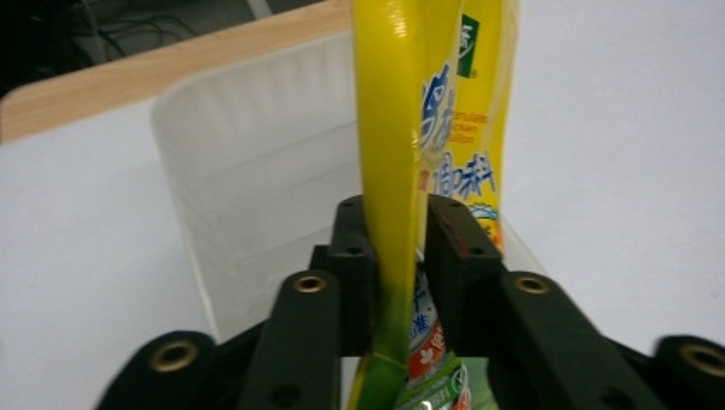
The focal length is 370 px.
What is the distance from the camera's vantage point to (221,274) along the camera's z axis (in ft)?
0.609

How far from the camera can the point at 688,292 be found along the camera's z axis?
0.227 m

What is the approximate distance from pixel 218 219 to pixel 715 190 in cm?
34.4

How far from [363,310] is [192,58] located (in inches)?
14.21

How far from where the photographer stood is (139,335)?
0.213 m

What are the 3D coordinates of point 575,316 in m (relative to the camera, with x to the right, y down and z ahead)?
(0.035, 0.019, 0.061)

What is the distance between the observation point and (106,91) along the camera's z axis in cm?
33.5

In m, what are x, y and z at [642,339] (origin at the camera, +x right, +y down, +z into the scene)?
(0.162, 0.078, 0.213)

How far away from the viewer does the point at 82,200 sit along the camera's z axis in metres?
0.258

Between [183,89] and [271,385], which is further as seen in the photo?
[183,89]

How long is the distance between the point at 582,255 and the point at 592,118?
126 mm

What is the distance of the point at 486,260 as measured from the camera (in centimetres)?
7.5

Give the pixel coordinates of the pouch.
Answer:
[436,128]

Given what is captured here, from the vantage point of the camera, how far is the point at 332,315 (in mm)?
62

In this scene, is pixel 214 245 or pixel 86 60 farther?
pixel 86 60

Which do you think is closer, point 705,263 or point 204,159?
point 204,159

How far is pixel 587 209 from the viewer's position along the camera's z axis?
0.838ft

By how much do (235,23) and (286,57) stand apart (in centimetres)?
136.7

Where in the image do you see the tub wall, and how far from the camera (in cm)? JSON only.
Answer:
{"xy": [248, 171], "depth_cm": 23.4}
